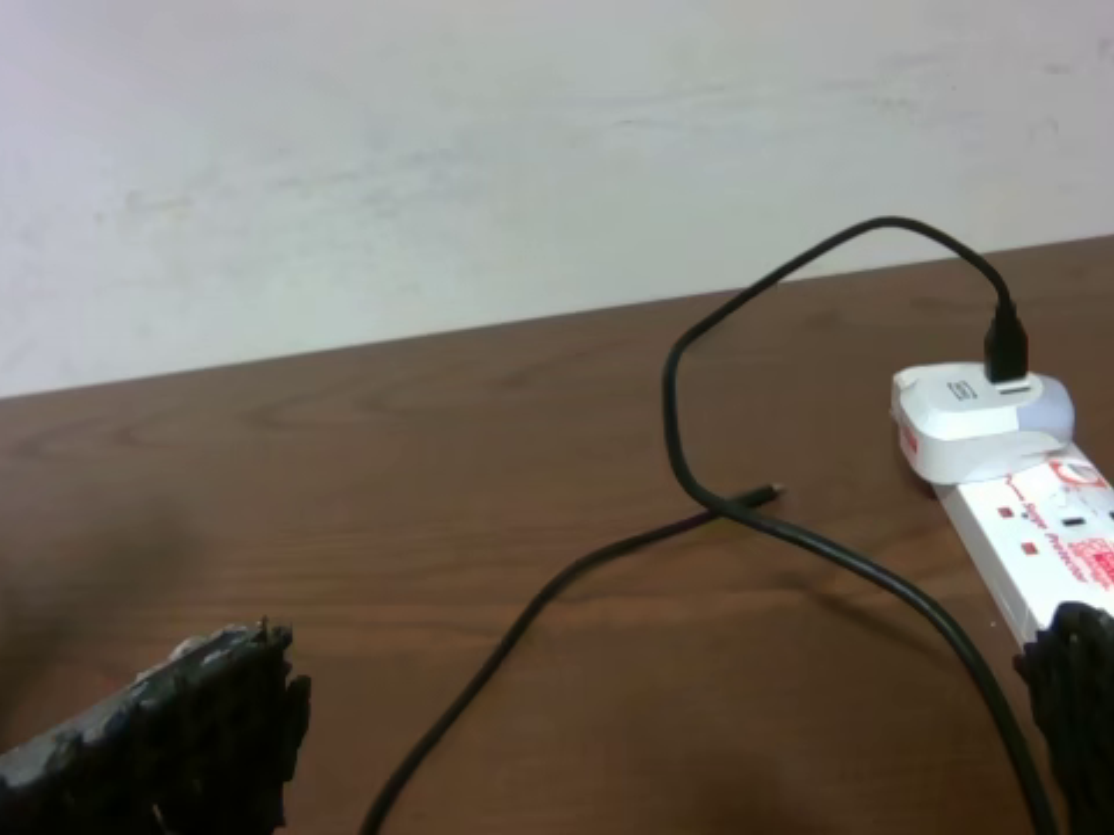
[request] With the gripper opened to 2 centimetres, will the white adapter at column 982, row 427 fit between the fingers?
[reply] No
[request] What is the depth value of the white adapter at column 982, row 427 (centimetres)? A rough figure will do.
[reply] Approximately 32 centimetres
